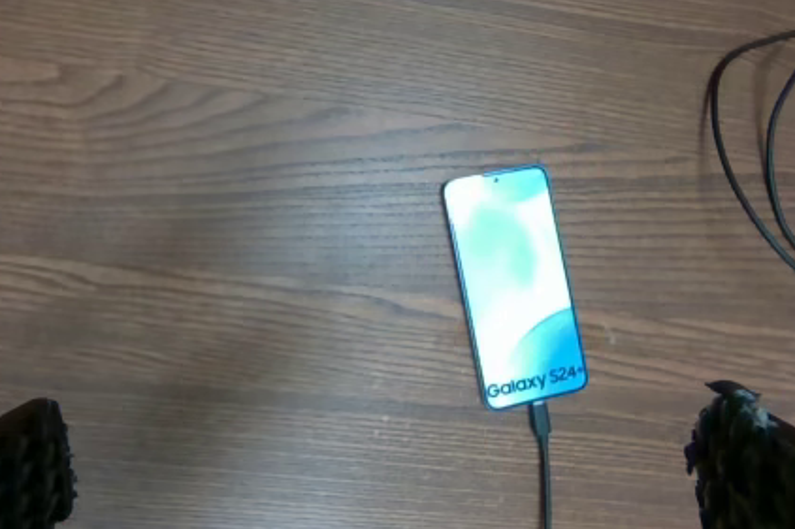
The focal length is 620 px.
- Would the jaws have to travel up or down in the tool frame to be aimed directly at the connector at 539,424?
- down
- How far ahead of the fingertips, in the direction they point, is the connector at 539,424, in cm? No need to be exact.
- 24 centimetres
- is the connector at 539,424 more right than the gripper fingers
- yes
